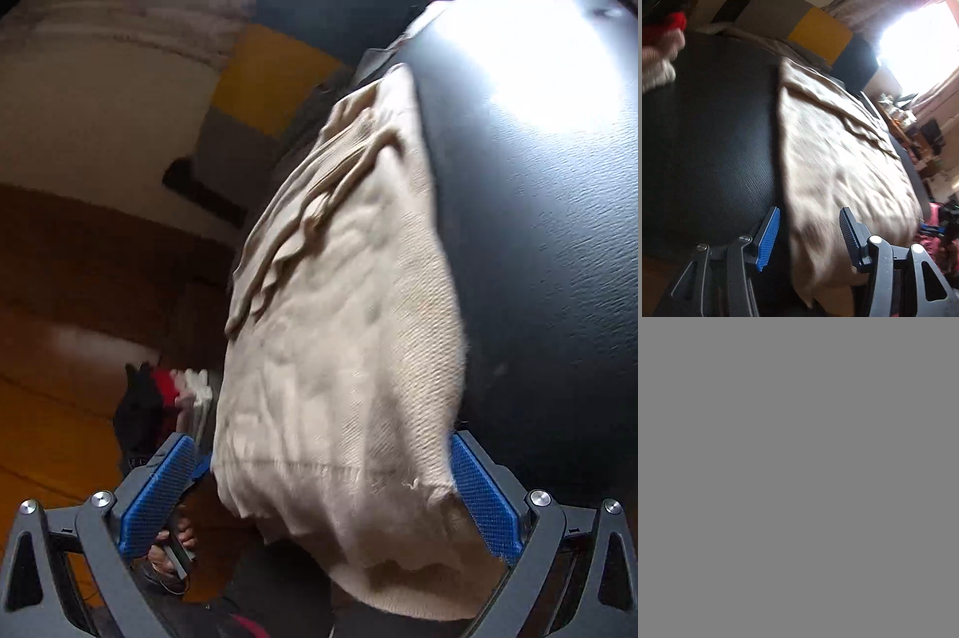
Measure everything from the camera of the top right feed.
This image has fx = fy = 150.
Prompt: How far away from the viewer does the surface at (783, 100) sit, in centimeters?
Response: Estimated at 22.3 centimeters.

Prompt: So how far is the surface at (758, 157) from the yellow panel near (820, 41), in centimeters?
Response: Looks like 104.4 centimeters.

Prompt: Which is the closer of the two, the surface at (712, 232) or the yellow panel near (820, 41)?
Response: The surface at (712, 232) is nearer.

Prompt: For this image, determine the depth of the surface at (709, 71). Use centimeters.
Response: About 22.2 centimeters.

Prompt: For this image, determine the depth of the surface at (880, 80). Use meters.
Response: Its depth is about 1.344 meters.

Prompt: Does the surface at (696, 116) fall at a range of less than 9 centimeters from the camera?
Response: No.

